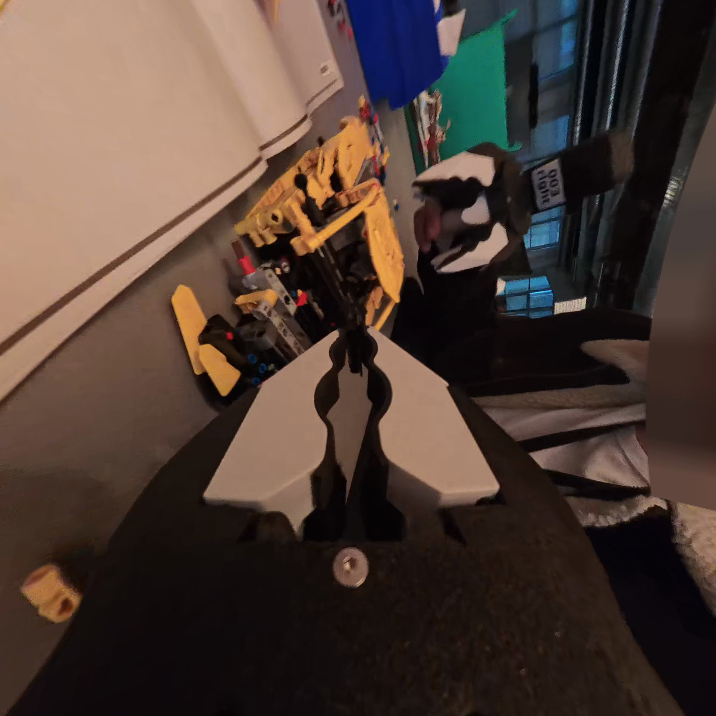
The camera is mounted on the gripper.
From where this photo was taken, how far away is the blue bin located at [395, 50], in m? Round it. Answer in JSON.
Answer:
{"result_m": 0.38}
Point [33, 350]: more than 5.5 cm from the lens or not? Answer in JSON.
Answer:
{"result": true}
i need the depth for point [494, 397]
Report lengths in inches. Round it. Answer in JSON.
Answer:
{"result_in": 15}
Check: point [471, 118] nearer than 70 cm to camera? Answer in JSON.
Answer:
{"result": false}
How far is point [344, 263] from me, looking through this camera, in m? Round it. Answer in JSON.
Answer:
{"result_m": 0.21}
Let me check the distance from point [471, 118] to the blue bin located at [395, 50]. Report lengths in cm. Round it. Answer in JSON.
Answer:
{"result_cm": 101}
